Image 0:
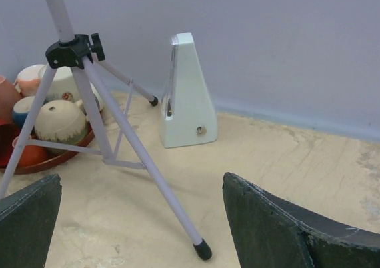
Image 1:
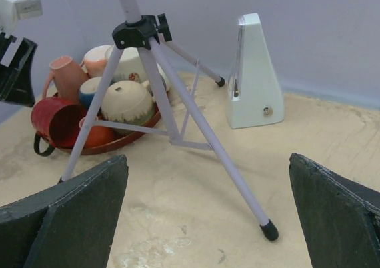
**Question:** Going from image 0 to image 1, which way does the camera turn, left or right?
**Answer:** left

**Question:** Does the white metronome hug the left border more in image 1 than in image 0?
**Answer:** no

